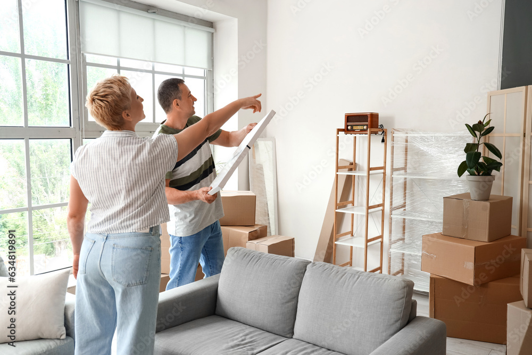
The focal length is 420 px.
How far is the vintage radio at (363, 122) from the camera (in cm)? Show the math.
Edges: (344, 123), (378, 122)
Physical size ≈ 29.3 cm
Size in the image = √((378 - 344)² + (123 - 122)²) = 34 px
Depth = focal length · physical size / size in the image = 420 · 29.3 / 34 = 361.9 cm
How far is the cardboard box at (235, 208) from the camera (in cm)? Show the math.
Edges: (219, 219), (255, 219)
Physical size ≈ 30.3 cm
Size in the image = 255 - 219 = 36 px
Depth = focal length · physical size / size in the image = 420 · 30.3 / 36 = 353.5 cm
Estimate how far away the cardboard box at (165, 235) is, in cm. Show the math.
Edges: (164, 222), (165, 247)
Physical size ≈ 19.2 cm
Size in the image = √((165 - 164)² + (247 - 222)²) = 25 px
Depth = focal length · physical size / size in the image = 420 · 19.2 / 25 = 322.6 cm
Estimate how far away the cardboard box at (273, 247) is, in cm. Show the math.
Edges: (246, 242), (294, 248)
Physical size ≈ 39.8 cm
Size in the image = √((294 - 246)² + (248 - 242)²) = 48 px
Depth = focal length · physical size / size in the image = 420 · 39.8 / 48 = 348.2 cm
